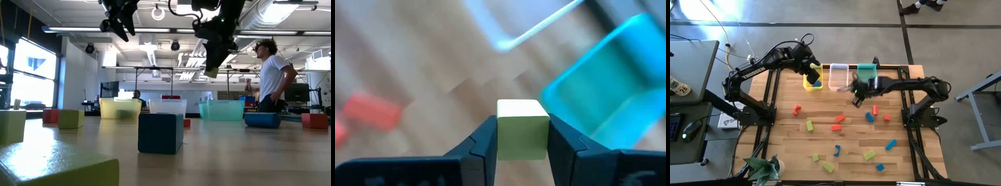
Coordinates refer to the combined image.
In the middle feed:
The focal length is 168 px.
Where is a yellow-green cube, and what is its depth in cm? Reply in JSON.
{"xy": [522, 128], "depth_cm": 8.9}
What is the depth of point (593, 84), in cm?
29.1
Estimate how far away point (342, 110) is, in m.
0.223
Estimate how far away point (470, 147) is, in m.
0.065
